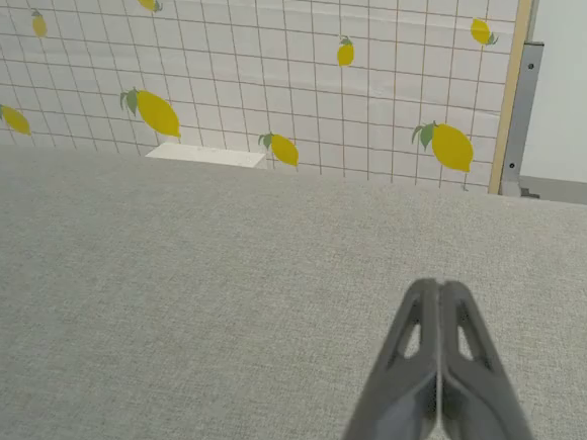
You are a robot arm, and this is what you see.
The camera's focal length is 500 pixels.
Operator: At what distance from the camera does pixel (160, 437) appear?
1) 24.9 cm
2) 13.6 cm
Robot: 1
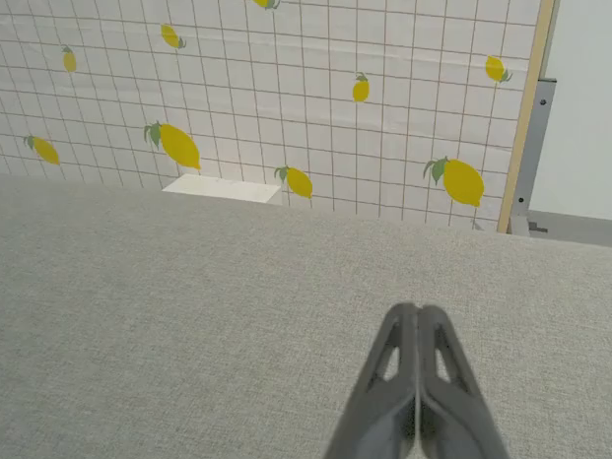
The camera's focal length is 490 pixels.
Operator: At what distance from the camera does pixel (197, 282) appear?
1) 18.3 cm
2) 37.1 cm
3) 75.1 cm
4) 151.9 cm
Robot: 2
